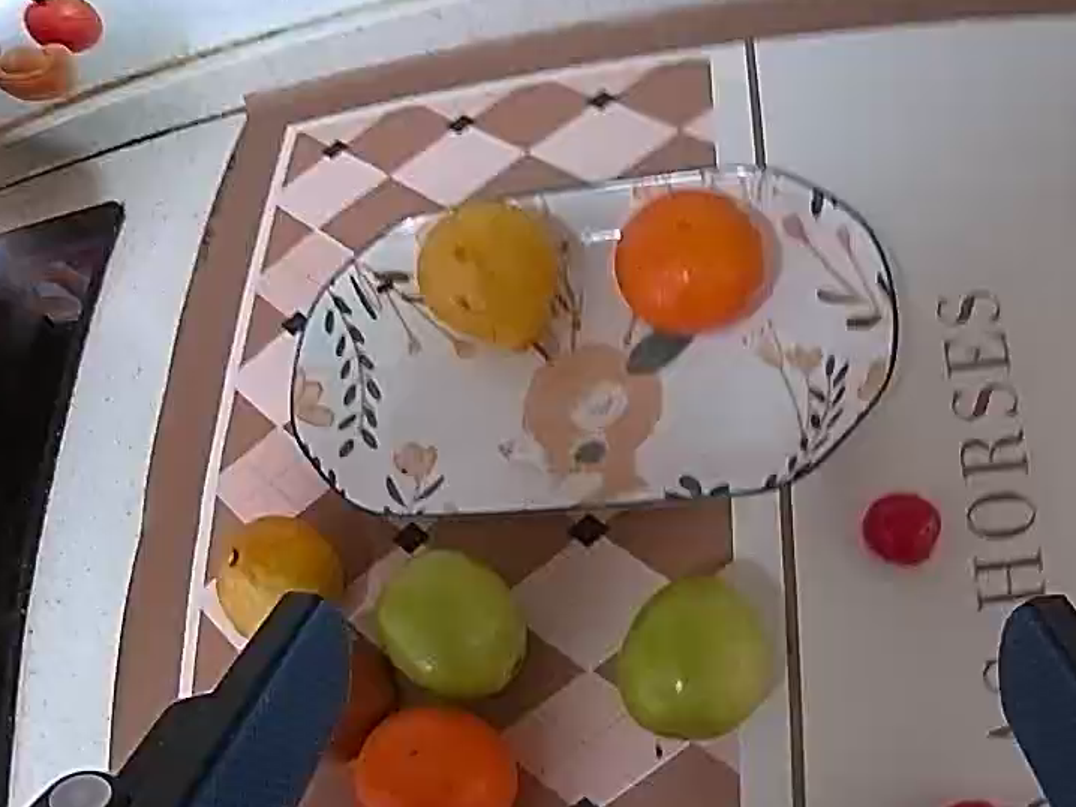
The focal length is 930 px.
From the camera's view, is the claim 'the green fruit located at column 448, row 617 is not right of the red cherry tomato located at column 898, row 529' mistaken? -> no
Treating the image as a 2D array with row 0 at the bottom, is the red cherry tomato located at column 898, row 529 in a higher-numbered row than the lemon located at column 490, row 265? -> no
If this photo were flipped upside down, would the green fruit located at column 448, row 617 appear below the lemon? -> no
